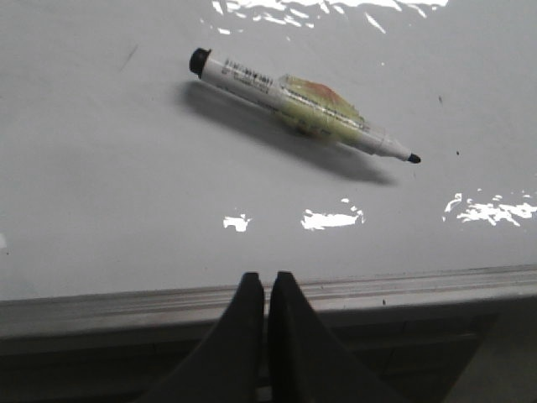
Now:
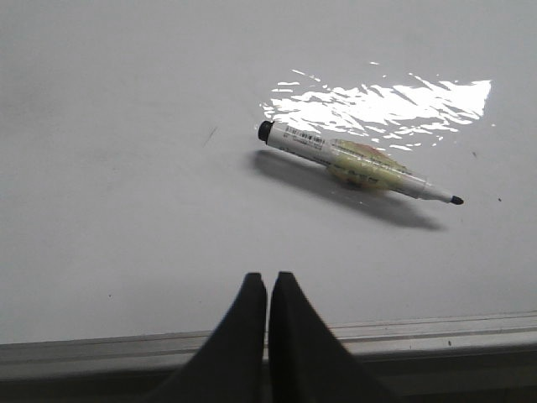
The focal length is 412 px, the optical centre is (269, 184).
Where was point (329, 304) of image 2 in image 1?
[265, 264]
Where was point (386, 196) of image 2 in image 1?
[337, 147]
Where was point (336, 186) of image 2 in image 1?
[282, 132]
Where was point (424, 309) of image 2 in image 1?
[363, 268]
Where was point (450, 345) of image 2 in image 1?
[384, 304]
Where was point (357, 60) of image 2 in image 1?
out of view
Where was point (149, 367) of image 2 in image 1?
[63, 334]
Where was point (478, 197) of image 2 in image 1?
[436, 149]
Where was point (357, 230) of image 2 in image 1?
[302, 184]
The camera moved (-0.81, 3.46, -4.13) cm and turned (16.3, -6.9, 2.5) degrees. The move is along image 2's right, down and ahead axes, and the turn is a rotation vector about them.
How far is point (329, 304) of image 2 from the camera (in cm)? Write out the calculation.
Same point in image 1: (265, 264)
Lens distortion: small
Without the rotation = (265, 264) rotated by (-16.3, 6.9, -2.5) degrees = (324, 397)
Disparity in y = 397 − 304 = 93 px
Pixels from centre = 397 − 184 = 213 px
Depth = (focal length × move down − pixels from centre × move ahead) ÷ disparity = (412 × 3.46 − 213 × (-4.13)) ÷ 93 = (1425.52 − (-879.69)) ÷ 93 = 2305.21 ÷ 93 = 24.8 cm
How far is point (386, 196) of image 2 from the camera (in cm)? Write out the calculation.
Same point in image 1: (337, 147)
Lens distortion: small
Without the rotation = (337, 147) rotated by (-16.3, 6.9, -2.5) degrees = (392, 262)
Disparity in y = 262 − 196 = 66 px
Pixels from centre = 262 − 184 = 78 px
Depth = (focal length × move down − pixels from centre × move ahead) ÷ disparity = (412 × 3.46 − 78 × (-4.13)) ÷ 66 = (1425.52 − (-322.14)) ÷ 66 = 1747.66 ÷ 66 = 26.5 cm
